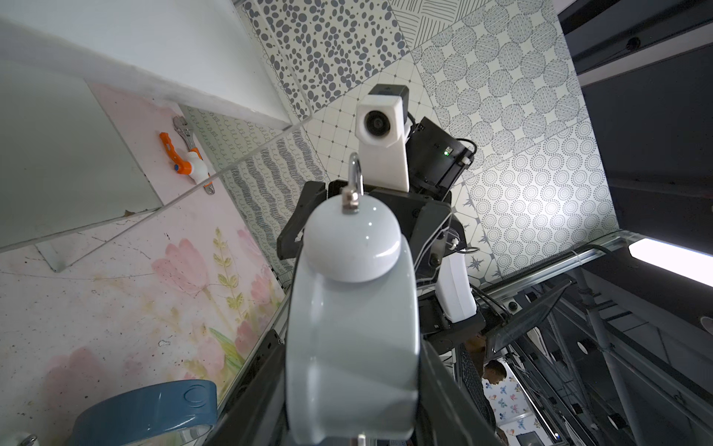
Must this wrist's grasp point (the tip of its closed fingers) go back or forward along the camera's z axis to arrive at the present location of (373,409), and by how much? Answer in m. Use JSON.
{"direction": "back", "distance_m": 0.021}

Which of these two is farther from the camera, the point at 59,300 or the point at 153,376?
the point at 153,376

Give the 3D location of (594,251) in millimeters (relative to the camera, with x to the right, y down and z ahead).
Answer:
(688, 90, 706)

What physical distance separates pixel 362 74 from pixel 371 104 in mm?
561

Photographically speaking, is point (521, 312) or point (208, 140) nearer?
point (521, 312)

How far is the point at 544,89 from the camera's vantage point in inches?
25.21

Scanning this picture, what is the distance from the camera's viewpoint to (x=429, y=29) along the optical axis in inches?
25.13

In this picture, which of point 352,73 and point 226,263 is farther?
point 352,73

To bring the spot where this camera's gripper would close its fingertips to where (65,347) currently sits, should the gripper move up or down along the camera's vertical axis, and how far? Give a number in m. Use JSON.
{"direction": "down", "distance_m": 0.087}

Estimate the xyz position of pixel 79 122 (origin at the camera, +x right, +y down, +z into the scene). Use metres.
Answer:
(-0.255, -0.083, 0.234)

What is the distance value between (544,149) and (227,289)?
0.86 m

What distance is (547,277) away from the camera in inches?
28.97

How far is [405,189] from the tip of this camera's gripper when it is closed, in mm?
162

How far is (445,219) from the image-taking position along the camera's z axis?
0.19 meters

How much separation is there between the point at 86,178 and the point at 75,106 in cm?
7.5

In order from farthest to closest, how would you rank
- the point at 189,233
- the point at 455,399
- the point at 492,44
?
the point at 492,44 > the point at 189,233 > the point at 455,399

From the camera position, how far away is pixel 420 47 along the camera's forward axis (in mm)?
648

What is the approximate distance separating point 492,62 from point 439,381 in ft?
2.55

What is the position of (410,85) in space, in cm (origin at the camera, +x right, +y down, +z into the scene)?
(15.9, -33.0, 66.9)

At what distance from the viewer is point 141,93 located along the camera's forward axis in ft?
0.30

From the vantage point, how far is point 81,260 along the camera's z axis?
0.33m

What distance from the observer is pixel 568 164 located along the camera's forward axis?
0.68m

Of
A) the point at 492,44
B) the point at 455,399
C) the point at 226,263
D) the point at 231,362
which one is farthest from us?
the point at 492,44

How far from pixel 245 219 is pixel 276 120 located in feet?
2.12

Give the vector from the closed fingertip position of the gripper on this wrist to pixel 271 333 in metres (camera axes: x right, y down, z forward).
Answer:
(-0.190, 0.210, 0.500)

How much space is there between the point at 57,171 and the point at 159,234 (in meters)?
0.28

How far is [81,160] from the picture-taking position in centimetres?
22.1
